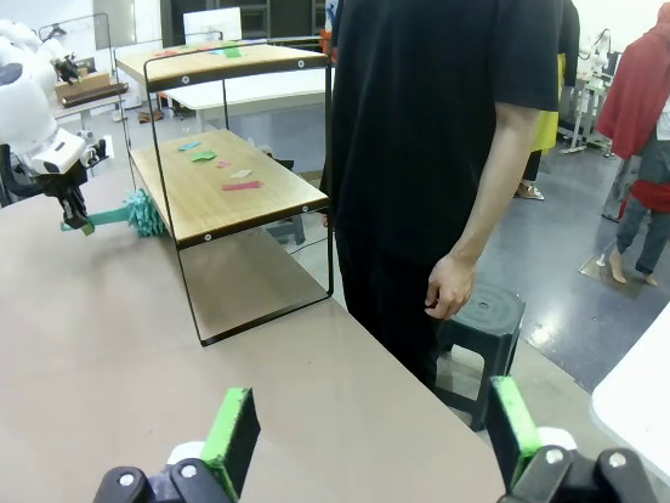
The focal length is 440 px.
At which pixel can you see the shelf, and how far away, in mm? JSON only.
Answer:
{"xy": [227, 188], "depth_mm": 594}

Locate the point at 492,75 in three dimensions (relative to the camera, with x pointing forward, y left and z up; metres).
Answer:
(0.545, -0.214, 0.245)

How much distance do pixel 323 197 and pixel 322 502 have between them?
373 mm

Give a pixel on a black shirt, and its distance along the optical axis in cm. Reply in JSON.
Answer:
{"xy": [439, 124], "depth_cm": 61.6}

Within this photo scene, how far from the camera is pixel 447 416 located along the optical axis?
0.461 meters

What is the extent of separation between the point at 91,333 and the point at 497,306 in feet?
3.781

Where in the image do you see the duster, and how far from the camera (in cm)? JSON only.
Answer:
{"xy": [130, 216], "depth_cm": 78.9}

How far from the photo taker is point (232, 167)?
2.186ft

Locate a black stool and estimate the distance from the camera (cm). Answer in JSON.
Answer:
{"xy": [476, 331], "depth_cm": 123.7}

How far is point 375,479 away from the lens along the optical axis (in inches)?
15.57

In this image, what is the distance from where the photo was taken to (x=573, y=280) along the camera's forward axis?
2.109 metres

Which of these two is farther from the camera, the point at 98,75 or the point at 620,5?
the point at 620,5

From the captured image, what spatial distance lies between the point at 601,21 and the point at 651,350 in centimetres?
524.7

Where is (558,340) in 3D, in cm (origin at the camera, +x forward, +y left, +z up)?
(172.6, -98.6, -38.9)

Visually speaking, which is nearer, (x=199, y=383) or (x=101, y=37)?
(x=199, y=383)

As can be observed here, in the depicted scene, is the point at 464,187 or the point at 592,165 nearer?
the point at 464,187

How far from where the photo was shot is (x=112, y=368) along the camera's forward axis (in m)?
0.516

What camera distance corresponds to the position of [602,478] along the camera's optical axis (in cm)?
7.7

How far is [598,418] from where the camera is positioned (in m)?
0.432

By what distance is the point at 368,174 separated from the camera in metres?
0.750

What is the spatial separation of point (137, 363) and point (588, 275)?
2.325m
